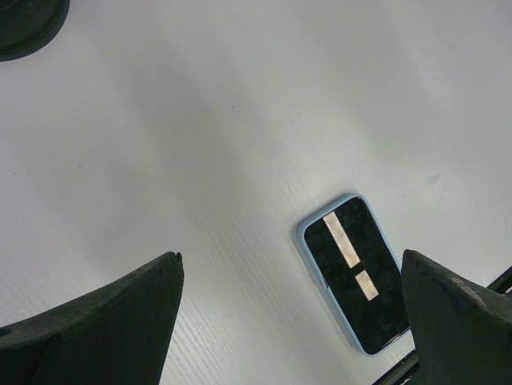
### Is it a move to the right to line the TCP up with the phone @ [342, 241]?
Yes.

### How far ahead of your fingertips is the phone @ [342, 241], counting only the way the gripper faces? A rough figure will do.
12 cm from the fingertips.

